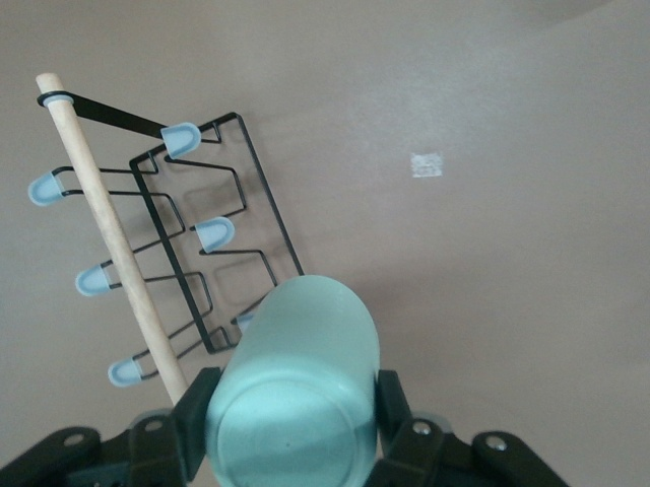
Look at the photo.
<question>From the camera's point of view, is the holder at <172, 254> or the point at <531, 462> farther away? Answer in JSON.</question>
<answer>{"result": "holder at <172, 254>"}</answer>
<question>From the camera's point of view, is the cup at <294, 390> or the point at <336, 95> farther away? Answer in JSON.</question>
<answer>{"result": "point at <336, 95>"}</answer>
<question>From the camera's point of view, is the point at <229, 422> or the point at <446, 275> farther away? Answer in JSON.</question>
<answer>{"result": "point at <446, 275>"}</answer>
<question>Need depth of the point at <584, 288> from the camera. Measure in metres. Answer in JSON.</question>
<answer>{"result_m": 0.376}</answer>
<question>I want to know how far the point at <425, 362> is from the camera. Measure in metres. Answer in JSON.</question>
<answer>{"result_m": 0.407}</answer>
